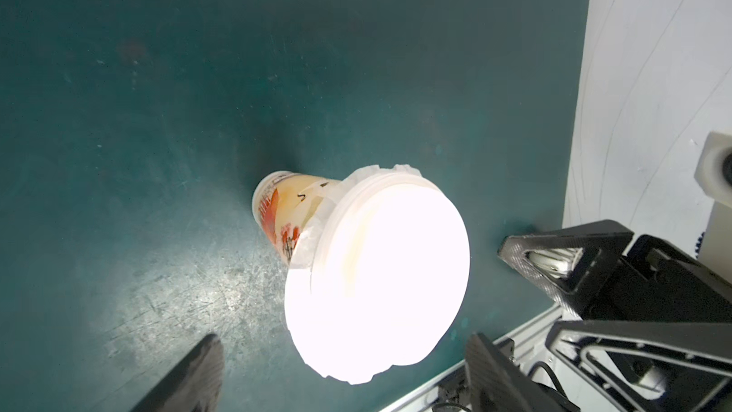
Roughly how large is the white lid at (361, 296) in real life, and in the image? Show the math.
Actual span ≈ 9.6 cm
Edges: (309, 365), (442, 193)
Apparent span = √((442 − 309)² + (365 − 193)²) = 217 px
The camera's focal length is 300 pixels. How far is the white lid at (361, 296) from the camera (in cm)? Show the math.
Distance = focal length × actual span / apparent span = 300 × 9.6 / 217 = 13.3 cm
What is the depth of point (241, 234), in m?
0.284
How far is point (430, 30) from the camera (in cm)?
36.1
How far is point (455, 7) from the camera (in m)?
0.376
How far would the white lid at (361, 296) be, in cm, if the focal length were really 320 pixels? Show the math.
Distance = focal length × actual span / apparent span = 320 × 9.6 / 217 = 14.2 cm
